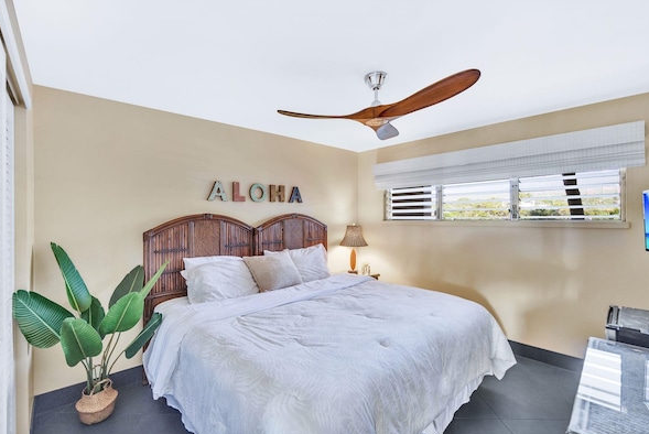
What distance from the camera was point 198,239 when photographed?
2.89 metres

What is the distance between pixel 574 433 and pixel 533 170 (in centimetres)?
258

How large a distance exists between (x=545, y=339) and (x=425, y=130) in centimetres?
246

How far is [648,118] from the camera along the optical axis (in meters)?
2.42

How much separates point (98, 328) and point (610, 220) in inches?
162

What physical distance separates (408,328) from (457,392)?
589 millimetres

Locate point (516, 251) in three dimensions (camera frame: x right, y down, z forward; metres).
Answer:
(1.96, 0.36, 3.05)

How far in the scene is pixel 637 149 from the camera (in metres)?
2.43

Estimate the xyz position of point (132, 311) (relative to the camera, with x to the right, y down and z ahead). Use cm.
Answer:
(-126, 62, 190)

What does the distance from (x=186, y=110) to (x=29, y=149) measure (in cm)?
120

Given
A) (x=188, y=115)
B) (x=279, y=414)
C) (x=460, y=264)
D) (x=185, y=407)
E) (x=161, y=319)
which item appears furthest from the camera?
(x=460, y=264)

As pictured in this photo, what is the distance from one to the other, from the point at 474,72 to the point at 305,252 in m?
2.48

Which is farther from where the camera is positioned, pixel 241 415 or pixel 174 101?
pixel 174 101

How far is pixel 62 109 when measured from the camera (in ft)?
7.33

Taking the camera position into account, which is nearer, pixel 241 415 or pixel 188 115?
pixel 241 415

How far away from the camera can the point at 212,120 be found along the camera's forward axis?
9.89ft

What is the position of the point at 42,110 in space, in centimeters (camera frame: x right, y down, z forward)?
(-213, -80, 216)

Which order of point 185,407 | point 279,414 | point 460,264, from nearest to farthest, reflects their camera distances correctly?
point 279,414 < point 185,407 < point 460,264

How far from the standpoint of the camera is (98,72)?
78.7 inches

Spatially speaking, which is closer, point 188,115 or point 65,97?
point 65,97

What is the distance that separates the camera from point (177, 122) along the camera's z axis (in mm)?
2797

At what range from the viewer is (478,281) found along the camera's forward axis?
10.8 feet

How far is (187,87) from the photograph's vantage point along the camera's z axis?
2.27 m
